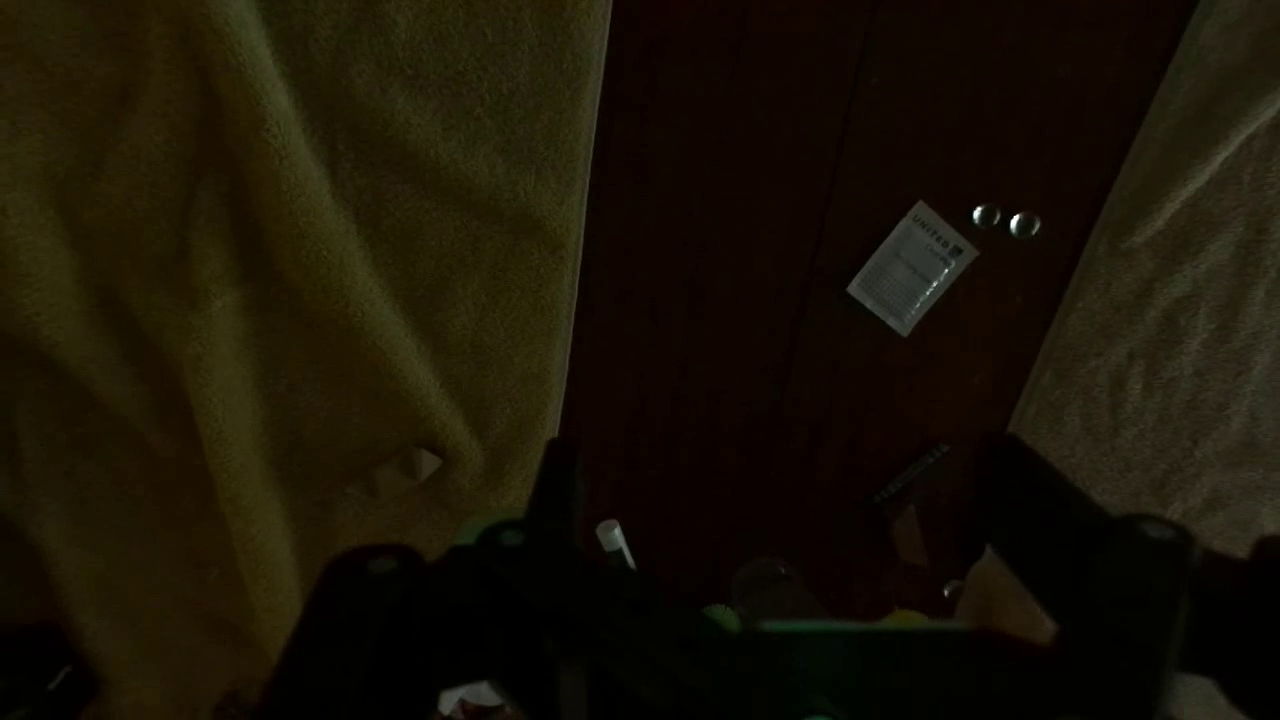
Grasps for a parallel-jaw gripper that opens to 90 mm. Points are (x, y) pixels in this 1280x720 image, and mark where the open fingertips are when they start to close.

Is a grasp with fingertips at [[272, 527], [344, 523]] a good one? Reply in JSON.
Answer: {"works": false, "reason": "finger_hits_object"}

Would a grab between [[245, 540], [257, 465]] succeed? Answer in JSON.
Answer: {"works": false, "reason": "too_narrow"}

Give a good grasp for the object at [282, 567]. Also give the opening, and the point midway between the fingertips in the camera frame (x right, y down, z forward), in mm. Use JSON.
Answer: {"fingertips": [[209, 502], [289, 495]], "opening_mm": 53, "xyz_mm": [-276, 94, 511]}

